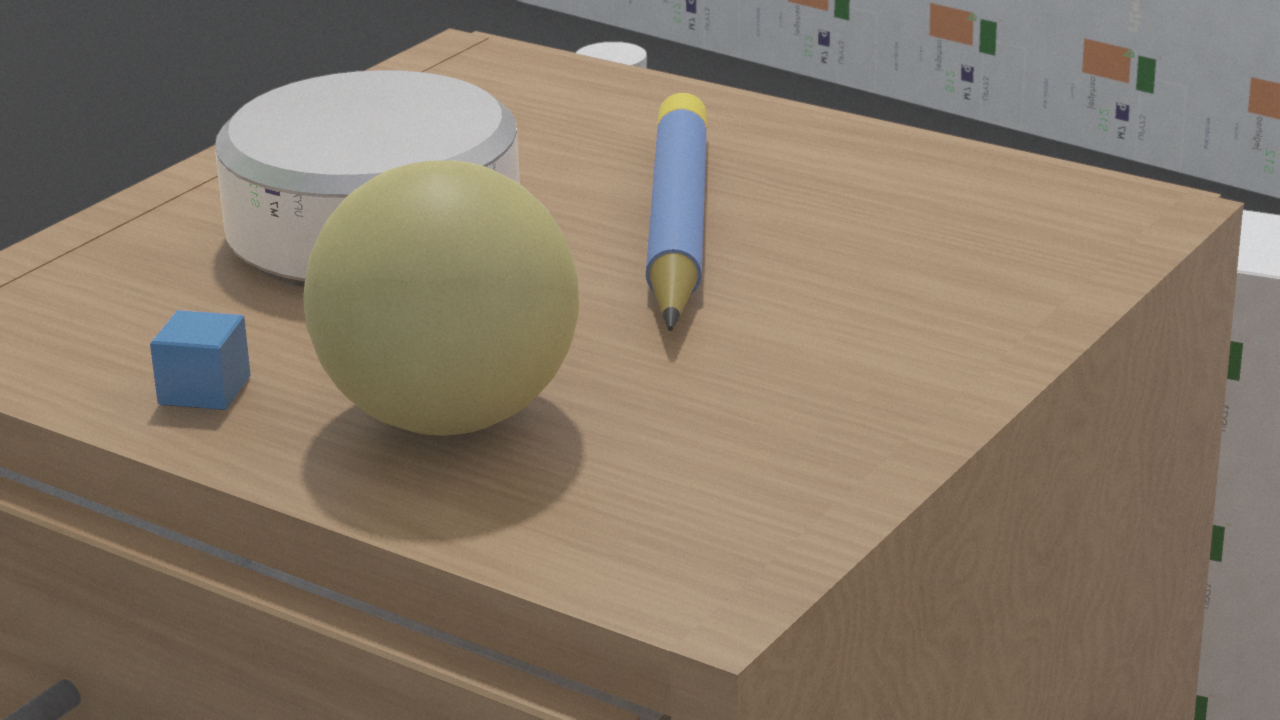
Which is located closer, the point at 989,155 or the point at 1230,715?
the point at 989,155

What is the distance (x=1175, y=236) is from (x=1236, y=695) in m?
0.324

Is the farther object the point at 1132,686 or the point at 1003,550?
the point at 1132,686

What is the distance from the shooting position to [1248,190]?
11.575 feet

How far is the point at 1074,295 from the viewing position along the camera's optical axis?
2.215 feet

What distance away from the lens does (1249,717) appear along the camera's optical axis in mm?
975

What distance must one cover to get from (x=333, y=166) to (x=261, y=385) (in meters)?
0.070

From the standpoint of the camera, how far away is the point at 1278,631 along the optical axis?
953mm

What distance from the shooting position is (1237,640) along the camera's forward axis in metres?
0.962

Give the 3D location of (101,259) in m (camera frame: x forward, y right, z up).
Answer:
(0.711, -0.153, 0.029)

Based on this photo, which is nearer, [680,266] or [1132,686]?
[680,266]

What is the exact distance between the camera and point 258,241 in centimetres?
68.9

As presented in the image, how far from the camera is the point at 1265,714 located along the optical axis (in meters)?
0.972

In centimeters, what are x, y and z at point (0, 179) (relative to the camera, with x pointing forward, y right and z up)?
(367.0, -93.7, 26.5)

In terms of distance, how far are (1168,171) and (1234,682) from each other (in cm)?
270.4

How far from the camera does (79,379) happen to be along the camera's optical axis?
0.647m

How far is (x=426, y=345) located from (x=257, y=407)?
74 mm

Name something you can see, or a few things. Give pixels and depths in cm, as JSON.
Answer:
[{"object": "marker", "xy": [677, 204], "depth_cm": 69.8}, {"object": "block", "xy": [200, 360], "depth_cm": 62.4}]
